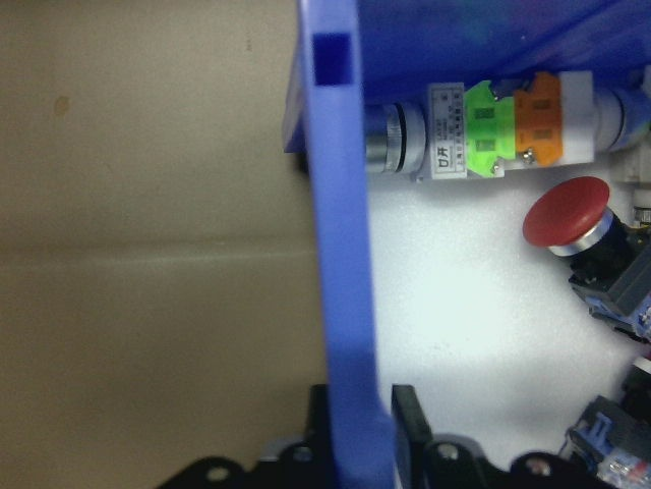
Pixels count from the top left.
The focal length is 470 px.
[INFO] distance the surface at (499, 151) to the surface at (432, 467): 0.137m
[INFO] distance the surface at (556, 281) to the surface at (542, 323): 0.023m
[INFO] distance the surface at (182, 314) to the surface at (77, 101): 0.114m
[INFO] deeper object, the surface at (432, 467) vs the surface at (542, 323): the surface at (542, 323)
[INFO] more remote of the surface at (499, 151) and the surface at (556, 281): the surface at (556, 281)
